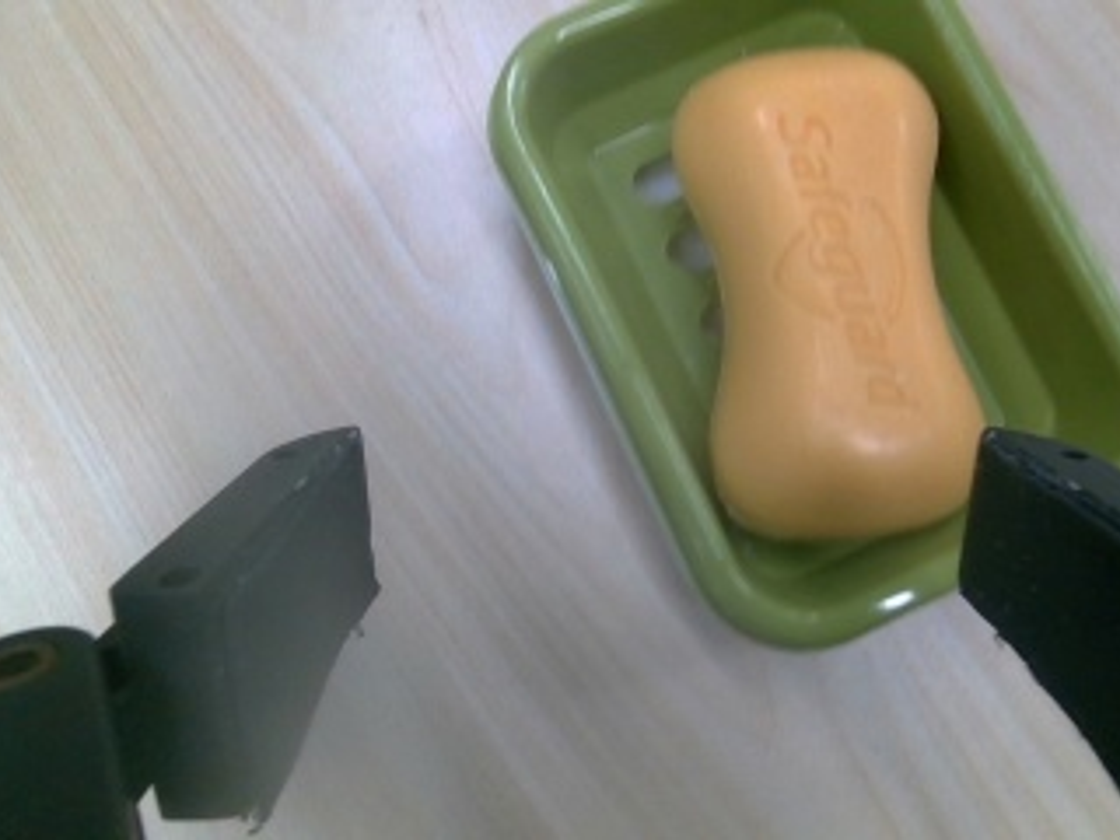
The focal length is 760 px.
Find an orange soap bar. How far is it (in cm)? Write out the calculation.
Pixel: (845, 421)
Edge pixels: (799, 54), (859, 537)
Apparent size = sqrt((859 - 799)^2 + (537 - 54)^2) = 487 px
Physical size ≈ 8.9 cm
Depth = focal length * physical size / apparent size = 760 * 8.9 / 487 = 13.9 cm
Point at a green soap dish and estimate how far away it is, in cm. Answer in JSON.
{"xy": [603, 68], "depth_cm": 15.6}
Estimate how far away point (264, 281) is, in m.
0.177
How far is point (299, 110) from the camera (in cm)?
18.2
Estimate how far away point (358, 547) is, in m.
0.097
